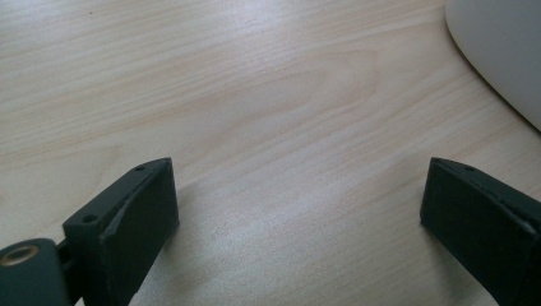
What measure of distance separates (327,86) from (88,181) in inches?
4.67

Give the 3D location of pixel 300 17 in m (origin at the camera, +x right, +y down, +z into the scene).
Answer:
(0.017, -0.079, 0.160)

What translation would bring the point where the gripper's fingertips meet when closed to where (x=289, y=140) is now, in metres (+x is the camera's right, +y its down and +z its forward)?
(-0.001, -0.013, 0.014)

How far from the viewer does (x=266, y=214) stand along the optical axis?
11.4cm

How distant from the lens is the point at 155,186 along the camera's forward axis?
78mm

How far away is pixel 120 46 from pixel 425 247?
176 mm

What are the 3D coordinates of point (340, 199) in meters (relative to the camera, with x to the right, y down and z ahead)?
(0.029, 0.020, 0.117)

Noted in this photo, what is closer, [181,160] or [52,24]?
[181,160]

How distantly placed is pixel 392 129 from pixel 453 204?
0.192ft

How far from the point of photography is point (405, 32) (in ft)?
0.52

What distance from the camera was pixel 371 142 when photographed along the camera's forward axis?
0.421 ft

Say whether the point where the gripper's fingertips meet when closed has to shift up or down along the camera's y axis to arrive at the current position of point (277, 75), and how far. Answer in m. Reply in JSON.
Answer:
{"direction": "up", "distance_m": 0.047}

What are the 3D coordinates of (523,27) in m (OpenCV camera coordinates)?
(0.113, -0.056, 0.123)

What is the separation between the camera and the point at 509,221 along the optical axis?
0.204 feet

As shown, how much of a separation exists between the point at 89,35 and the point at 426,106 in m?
0.18

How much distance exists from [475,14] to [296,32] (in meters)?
0.09

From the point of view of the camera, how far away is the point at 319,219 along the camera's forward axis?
4.46 inches

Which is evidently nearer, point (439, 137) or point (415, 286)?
point (415, 286)

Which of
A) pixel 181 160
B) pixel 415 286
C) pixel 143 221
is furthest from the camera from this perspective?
pixel 181 160

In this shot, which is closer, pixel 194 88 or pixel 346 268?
pixel 346 268

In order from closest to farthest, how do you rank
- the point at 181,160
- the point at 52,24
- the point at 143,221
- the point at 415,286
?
the point at 143,221 < the point at 415,286 < the point at 181,160 < the point at 52,24

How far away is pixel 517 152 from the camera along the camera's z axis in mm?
127

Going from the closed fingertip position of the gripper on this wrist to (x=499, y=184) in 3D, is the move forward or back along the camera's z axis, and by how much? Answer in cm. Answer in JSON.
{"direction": "back", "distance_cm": 4.2}

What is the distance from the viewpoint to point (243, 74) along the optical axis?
143mm

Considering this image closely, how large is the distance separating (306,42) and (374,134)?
6.4cm

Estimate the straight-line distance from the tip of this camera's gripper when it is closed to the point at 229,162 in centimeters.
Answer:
3.0

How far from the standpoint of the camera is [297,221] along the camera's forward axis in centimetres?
11.3
